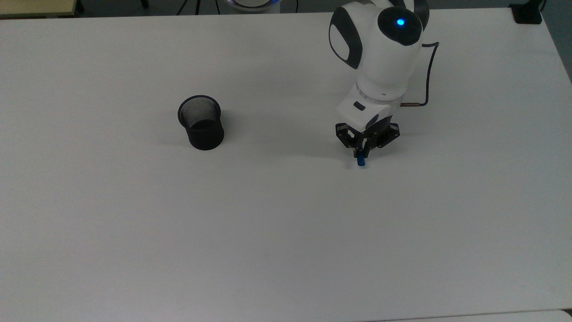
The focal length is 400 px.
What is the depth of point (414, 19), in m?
0.603
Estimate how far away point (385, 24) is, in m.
0.593
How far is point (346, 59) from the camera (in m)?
0.678
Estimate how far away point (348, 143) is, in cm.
84.7
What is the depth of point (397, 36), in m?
0.588
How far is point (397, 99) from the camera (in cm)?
68.7
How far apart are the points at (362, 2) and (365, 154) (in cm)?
33.5
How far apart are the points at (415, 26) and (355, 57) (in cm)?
10.6
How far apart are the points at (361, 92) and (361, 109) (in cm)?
3.1
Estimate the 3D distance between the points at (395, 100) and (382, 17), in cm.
14.8
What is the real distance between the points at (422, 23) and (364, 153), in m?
0.304
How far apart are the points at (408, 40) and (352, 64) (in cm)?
11.4
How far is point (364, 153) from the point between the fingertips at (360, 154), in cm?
1.3
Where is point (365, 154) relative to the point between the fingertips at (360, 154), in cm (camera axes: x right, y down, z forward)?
0.9, 0.1, -1.7
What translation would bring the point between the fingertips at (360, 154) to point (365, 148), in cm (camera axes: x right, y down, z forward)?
0.8, -1.2, -1.6
